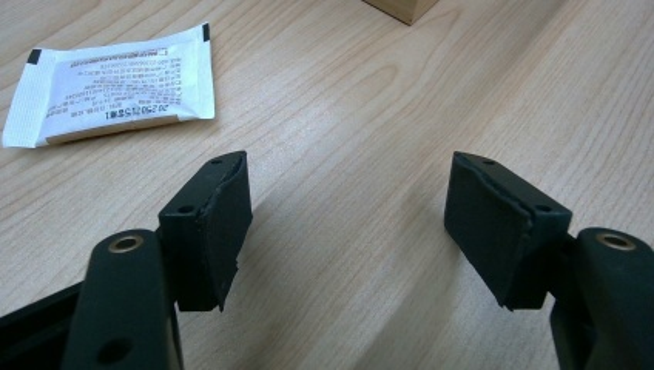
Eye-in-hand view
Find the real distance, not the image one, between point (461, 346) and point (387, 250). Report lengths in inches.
1.3 in
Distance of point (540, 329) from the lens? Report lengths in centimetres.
9.2 cm
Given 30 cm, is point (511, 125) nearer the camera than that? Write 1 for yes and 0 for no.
1
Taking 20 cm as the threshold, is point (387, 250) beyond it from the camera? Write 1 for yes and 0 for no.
0
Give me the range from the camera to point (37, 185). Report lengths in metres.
0.108 m
